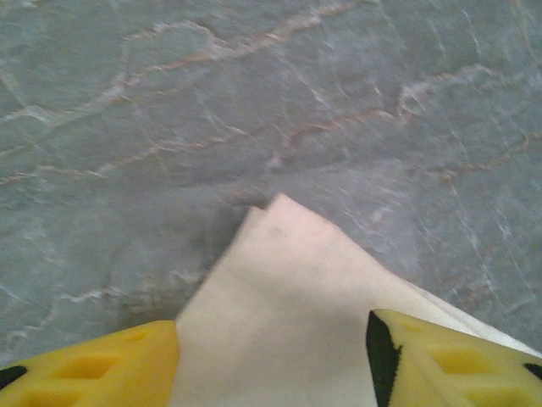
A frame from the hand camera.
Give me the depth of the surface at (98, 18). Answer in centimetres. about 10.5cm
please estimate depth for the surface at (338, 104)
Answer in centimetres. about 11.0cm
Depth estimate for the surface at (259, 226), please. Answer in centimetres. about 10.3cm
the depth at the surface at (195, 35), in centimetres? about 10.8cm
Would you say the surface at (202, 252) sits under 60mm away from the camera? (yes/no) no
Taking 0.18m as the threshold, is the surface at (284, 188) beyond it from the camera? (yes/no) no
